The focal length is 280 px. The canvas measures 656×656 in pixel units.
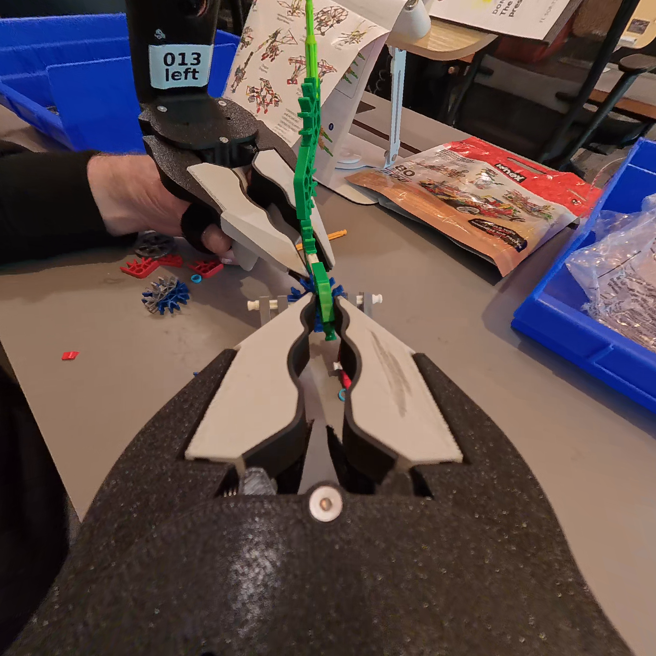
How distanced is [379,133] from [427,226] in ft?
0.949

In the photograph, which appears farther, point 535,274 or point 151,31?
point 535,274

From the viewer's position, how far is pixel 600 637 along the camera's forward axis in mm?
40

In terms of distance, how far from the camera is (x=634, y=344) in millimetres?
201

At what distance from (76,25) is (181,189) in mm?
524

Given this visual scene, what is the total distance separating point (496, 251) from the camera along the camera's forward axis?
0.981 ft

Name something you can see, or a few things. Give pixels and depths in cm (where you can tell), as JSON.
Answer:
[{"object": "chain", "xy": [307, 160]}, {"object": "blue spoked connector", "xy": [312, 288]}, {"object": "printed toy bag", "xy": [479, 199], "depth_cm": 39.6}, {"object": "yellow rod", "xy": [333, 234]}, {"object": "blue-grey connector", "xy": [165, 296], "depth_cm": 24.4}, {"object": "black wheel", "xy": [154, 245], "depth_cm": 28.5}]

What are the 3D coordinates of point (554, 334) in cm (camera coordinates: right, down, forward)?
(18.7, 0.6, 22.8)

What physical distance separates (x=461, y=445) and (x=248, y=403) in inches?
2.19

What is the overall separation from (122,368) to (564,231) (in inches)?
21.30

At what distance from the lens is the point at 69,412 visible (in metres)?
0.190

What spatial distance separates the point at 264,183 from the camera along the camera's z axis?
0.631 feet

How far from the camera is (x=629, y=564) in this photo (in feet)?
0.551

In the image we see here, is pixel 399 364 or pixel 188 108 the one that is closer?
pixel 399 364

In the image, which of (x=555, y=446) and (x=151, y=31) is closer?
(x=151, y=31)

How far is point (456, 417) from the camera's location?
0.073m

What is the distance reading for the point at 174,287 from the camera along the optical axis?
0.248 m

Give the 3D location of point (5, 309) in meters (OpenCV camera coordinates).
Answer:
(-0.270, -0.016, 0.231)
